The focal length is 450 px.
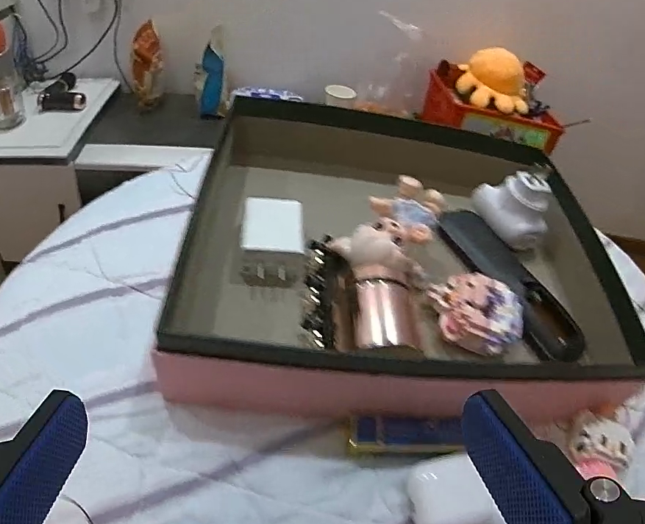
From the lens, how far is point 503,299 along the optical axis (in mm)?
275

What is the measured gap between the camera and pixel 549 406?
22.7 cm

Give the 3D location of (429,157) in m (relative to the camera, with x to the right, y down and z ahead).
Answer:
(0.095, -0.090, 0.382)

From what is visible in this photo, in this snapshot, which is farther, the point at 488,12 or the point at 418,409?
the point at 488,12

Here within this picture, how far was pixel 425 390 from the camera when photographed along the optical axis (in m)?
0.21

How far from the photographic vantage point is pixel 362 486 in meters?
0.20

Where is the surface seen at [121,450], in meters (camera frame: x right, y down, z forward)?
(-0.095, 0.092, 0.191)

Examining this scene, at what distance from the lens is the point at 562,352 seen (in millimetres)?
265

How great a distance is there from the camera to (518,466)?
8.2 cm

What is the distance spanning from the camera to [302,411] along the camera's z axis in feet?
0.72

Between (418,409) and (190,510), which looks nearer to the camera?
(190,510)

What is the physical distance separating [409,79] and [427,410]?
1058 mm

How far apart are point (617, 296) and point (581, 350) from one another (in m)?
0.04

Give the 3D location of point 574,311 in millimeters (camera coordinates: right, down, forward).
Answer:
(193, 37, 306)

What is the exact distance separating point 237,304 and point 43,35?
1.17 metres

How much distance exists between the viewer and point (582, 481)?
2.81 inches

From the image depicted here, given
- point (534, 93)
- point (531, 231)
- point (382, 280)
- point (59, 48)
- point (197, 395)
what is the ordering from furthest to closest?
point (534, 93) > point (59, 48) > point (531, 231) > point (382, 280) > point (197, 395)

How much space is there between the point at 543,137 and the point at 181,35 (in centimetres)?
95.8

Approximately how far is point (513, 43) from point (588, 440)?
1171 mm

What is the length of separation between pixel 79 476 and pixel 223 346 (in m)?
0.10

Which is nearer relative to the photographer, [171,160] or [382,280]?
[382,280]

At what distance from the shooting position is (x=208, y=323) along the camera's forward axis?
25.4 cm

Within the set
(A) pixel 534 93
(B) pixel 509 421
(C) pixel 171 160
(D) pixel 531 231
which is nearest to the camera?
(B) pixel 509 421
